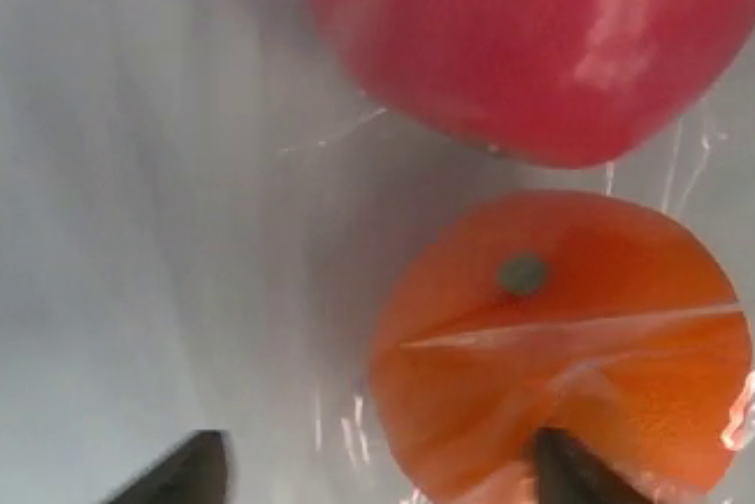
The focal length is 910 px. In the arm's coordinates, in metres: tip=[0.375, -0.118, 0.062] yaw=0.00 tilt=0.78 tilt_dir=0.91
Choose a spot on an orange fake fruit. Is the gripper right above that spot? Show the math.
Orange fake fruit: at (579, 314)
Where the gripper would land: (250, 371)
Offset right in the picture ≈ 0.040 m
Offset up in the picture ≈ 0.018 m
Picture right, in the arm's axes = (cos(yaw), sin(yaw)) = (cos(0.00), sin(0.00)) = (1.000, 0.000)
Picture up, in the arm's axes = (-sin(yaw), cos(yaw)) = (0.000, 1.000)
Move = offset right * picture right + offset up * picture up = 0.040 * (1.000, 0.000) + 0.018 * (0.000, 1.000) = (0.040, 0.018) m
Goal = tip + move = (0.375, -0.118) + (0.040, 0.018) = (0.415, -0.100) m
Distance to move = sqrt(0.040^2 + 0.018^2) = 0.044 m
Lined up (within 0.02 m)? 0.044 >= 0.02, so no
